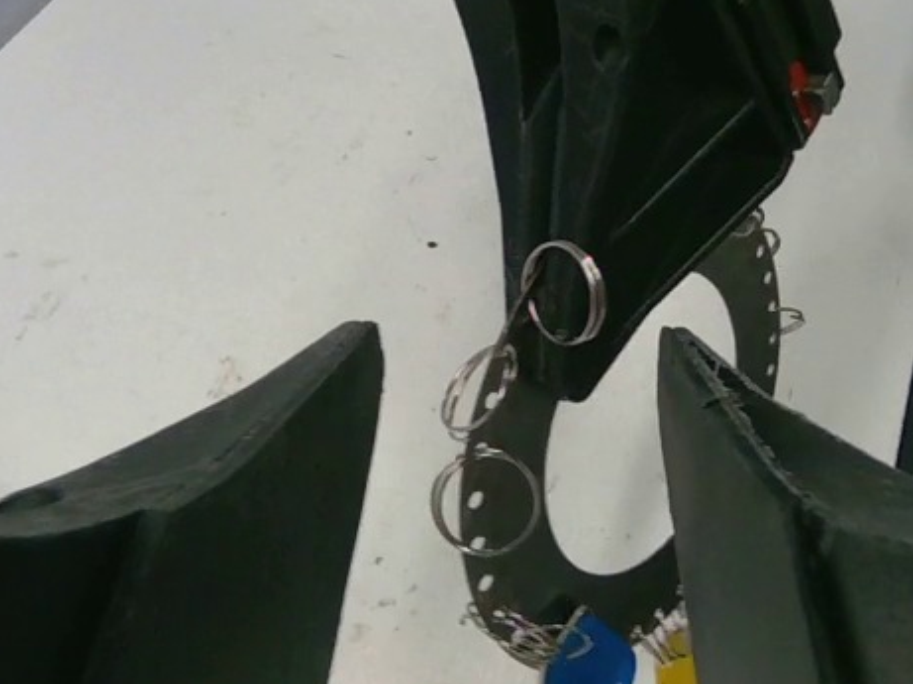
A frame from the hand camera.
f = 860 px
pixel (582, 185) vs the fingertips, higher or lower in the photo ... Higher.
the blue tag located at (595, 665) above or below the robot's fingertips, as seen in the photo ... Below.
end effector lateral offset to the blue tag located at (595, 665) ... 18 mm to the right.
